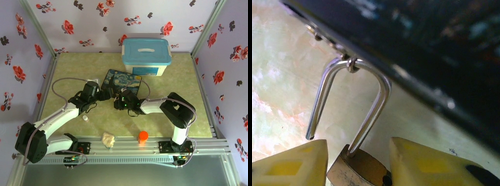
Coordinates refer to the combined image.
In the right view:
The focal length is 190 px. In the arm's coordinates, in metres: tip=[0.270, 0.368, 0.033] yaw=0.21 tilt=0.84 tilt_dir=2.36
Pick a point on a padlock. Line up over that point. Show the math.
Padlock: pixel (356, 172)
Spot straight below the gripper: (358, 147)
Error right in the image ≈ 0.001 m
Error up in the image ≈ -0.010 m
Image right, in the arm's axes = (cos(yaw), sin(yaw)) = (cos(0.21), sin(0.21)) = (0.978, 0.208)
Image up, in the arm's axes = (-sin(yaw), cos(yaw)) = (-0.208, 0.978)
Move = error right · image right + error up · image up = 0.001 · (0.978, 0.208) + (-0.010) · (-0.208, 0.978) = (0.003, -0.010) m
New position = tip + move = (0.270, 0.368) + (0.003, -0.010) = (0.273, 0.358) m
Distance to move = √(0.003² + (-0.010)²) = 0.010 m
Lined up before the move (within 0.02 m)? 0.010 < 0.02, so yes
